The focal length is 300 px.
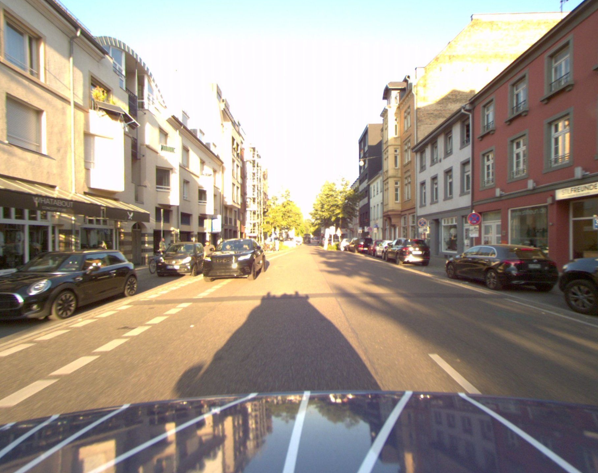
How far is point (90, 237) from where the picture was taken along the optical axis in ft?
47.8

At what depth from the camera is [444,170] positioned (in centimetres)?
2190

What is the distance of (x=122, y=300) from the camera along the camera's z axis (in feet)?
28.7

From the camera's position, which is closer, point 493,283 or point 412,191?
point 493,283

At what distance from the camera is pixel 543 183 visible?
12.5 m

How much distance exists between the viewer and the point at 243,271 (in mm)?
10917

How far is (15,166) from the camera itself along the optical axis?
413 inches

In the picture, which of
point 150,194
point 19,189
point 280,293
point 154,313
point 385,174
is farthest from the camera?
point 385,174

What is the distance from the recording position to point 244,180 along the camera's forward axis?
48421mm

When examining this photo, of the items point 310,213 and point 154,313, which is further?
point 310,213

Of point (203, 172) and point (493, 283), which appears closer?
point (493, 283)

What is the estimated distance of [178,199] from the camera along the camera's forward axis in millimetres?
21234

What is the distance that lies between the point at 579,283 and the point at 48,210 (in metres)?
15.0

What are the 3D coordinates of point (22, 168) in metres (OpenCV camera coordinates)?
(-9.57, -2.34, 10.77)

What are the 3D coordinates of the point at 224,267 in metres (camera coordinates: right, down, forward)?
(-2.64, 1.11, 10.71)

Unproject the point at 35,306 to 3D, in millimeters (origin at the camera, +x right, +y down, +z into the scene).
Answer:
(-5095, 1358, 5958)

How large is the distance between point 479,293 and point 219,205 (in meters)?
29.7

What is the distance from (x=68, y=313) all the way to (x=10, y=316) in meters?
1.00

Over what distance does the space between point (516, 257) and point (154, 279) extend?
14.0 meters

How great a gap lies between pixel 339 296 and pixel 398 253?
11.1 meters

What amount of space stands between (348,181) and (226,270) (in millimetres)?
33814

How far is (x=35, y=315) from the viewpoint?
5960 millimetres

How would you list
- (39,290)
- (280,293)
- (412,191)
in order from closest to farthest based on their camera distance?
(39,290) → (280,293) → (412,191)
